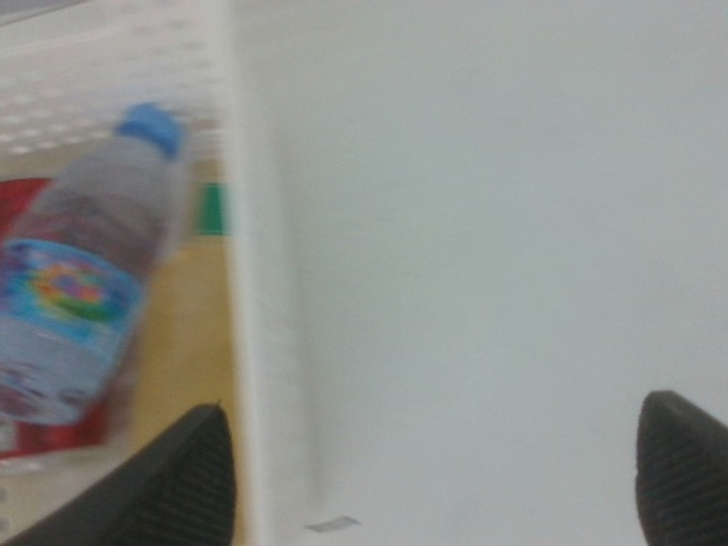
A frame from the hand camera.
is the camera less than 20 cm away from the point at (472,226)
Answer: No.
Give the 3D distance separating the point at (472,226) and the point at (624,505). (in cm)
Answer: 16.7 cm.
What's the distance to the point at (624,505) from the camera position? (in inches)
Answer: 13.6 in.
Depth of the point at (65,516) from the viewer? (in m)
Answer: 0.085 m.
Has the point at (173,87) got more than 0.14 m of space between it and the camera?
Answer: Yes.
